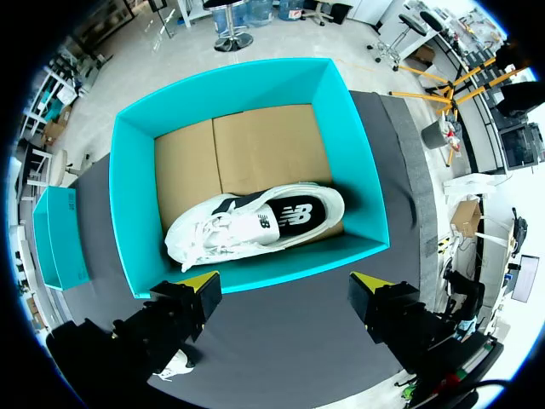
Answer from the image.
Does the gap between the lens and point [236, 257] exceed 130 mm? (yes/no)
yes
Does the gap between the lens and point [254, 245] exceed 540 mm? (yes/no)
no
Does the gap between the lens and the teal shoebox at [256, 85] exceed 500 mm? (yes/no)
no
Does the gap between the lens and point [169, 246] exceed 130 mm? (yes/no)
yes
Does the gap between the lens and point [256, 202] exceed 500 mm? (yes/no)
no
